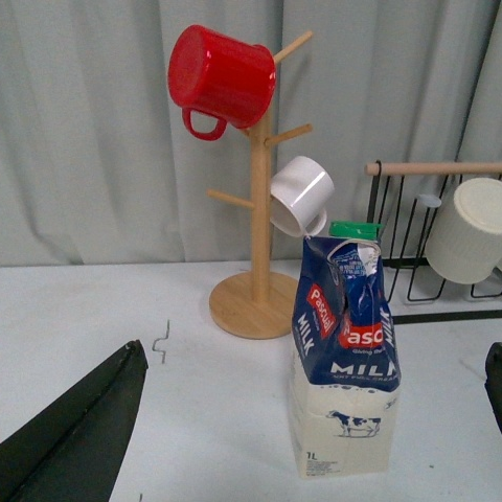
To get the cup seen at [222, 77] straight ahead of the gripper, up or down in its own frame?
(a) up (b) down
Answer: a
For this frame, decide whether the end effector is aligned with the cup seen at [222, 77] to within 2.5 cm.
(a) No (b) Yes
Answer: a
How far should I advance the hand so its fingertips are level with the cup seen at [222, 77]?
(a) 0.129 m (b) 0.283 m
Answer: b
